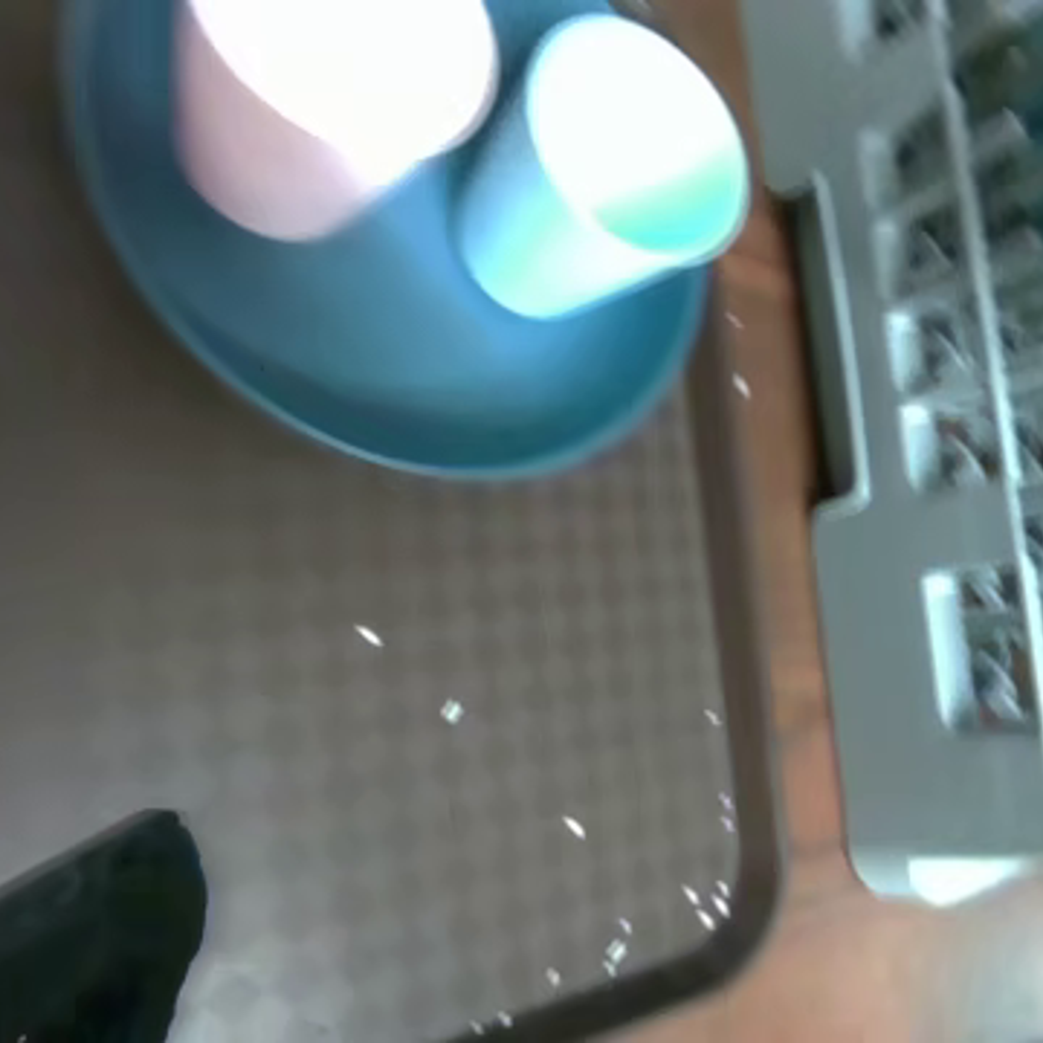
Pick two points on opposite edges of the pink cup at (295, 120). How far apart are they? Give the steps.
Actual size ≈ 8.1 cm
Endpoints: (178, 120), (479, 120)
Size in the image = 479 − 178 = 301 px
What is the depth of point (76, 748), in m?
0.252
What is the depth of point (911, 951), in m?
0.423
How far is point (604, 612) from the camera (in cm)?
35.3
